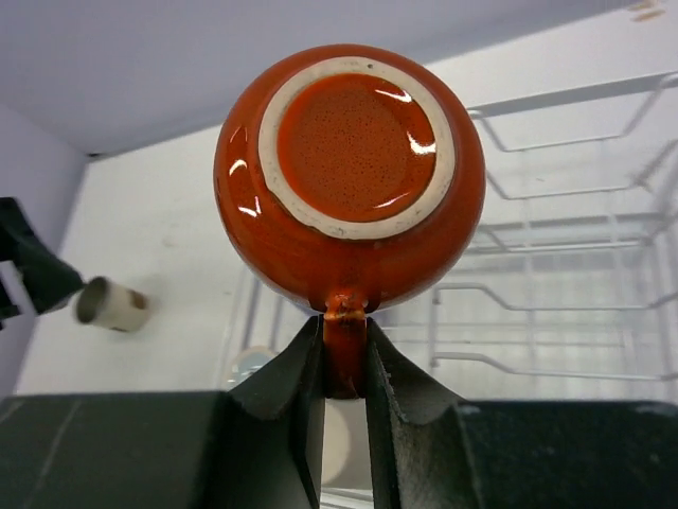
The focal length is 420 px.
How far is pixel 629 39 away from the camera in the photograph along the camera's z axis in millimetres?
518

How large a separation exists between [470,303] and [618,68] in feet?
1.142

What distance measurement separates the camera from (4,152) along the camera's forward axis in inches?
32.07

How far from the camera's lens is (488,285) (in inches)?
18.87

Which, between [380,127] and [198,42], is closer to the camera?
[380,127]

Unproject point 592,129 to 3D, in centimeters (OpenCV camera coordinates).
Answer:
(29.4, -15.7, 49.5)

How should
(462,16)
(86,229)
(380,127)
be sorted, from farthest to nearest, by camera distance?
1. (86,229)
2. (462,16)
3. (380,127)

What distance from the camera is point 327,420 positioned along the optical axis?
0.314m

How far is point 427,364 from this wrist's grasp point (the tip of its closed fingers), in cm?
35.2

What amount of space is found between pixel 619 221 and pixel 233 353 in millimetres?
507

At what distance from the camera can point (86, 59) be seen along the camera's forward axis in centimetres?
71.1

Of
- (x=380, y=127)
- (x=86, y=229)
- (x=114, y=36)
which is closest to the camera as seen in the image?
(x=380, y=127)

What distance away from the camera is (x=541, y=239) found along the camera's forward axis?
0.473 meters

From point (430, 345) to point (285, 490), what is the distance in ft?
1.436

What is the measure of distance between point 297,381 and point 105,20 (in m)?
0.775

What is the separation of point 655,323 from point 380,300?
0.409 meters

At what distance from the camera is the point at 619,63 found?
1.680ft

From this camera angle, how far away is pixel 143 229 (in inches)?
30.20

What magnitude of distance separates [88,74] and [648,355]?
93.4cm

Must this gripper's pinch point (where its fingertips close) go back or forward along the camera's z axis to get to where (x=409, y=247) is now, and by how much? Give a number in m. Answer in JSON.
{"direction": "back", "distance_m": 0.040}

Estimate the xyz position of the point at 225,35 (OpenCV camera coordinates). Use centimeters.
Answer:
(-19.2, -35.4, 64.9)

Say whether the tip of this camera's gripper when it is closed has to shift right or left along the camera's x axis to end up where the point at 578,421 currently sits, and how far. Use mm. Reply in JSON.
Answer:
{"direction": "right", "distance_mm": 20}

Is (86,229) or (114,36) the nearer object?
(114,36)

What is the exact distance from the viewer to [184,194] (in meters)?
0.756

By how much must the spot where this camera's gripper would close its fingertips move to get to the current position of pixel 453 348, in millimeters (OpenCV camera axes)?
(121, 80, 320)

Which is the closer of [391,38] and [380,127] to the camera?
[380,127]

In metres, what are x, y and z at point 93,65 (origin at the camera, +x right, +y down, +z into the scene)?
(-0.445, -0.343, 0.723)
